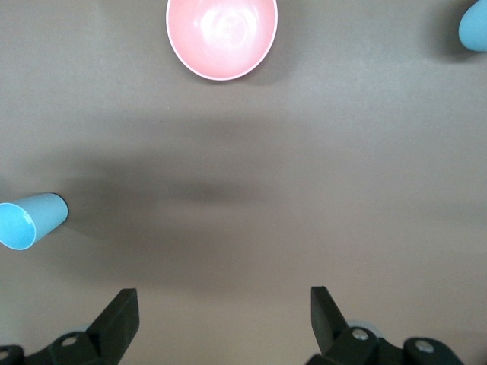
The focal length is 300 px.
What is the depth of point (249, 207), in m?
0.461
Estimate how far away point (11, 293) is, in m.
0.595
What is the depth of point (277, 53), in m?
0.394
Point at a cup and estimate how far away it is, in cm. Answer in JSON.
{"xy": [49, 212], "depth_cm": 46.8}
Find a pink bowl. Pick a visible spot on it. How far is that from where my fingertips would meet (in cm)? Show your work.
Where the fingertips would meet: at (225, 290), depth ≈ 16.4 cm
Pink bowl: at (221, 38), depth ≈ 39.1 cm
Ahead = object depth - fingertip depth = 39.1 - 16.4 = 22.7 cm
Right of the fingertips ≈ -2.1 cm
Down from the fingertips ≈ -25.4 cm
Total distance = sqrt(ahead^2 + right^2 + down^2) = sqrt(22.7^2 + (-2.1)^2 + (-25.4)^2) = 34.1 cm
